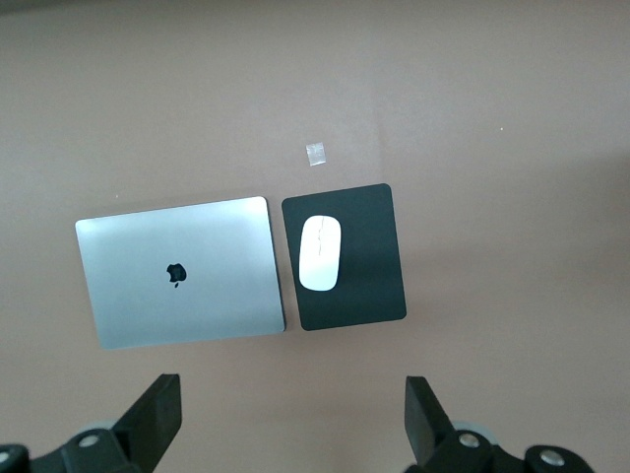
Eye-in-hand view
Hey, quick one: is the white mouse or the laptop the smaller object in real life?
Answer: white mouse
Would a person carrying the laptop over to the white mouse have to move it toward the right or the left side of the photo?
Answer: right
